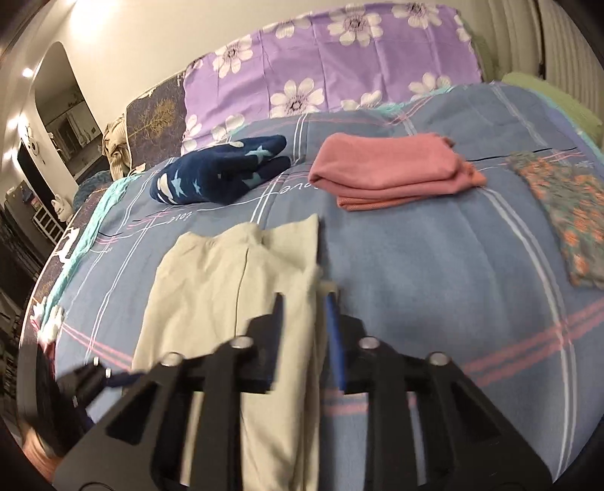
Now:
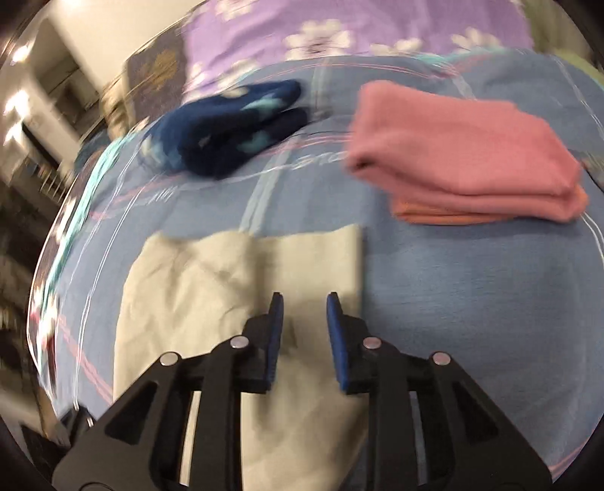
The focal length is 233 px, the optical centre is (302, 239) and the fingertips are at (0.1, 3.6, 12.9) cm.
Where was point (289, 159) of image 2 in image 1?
[278, 188]
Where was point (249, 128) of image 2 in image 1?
[250, 169]
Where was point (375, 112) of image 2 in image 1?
[327, 152]
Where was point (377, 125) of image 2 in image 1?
[328, 159]
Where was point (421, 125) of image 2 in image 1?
[356, 156]
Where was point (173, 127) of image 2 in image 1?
[194, 164]
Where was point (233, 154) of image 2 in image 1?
[239, 186]
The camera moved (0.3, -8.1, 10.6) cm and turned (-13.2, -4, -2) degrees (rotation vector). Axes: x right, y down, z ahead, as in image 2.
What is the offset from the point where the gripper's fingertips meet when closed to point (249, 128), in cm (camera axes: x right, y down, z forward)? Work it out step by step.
Match in image 1: (250, 169)
Lens distortion: too large to triangulate
Depth by eye ≈ 25.8 cm
Right of the camera ≈ -6.5 cm
Down from the camera ≈ -13.6 cm
Offset = (right, down, depth) − fingertips = (-6.5, -13.6, 25.8) − (0.1, 3.6, 12.9) = (-6.6, -17.2, 12.9) cm
If I closed now, would that point be between the fingertips? no
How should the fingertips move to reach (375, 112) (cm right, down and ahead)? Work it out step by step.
Match in image 1: (327, 152)
Lens distortion: too large to triangulate
Depth by eye ≈ 14.6 cm
Right of the camera ≈ 5.3 cm
Down from the camera ≈ -9.3 cm
Offset = (right, down, depth) − fingertips = (5.3, -9.3, 14.6) − (0.1, 3.6, 12.9) = (5.2, -12.9, 1.7) cm
If I closed now, would that point be between the fingertips? no
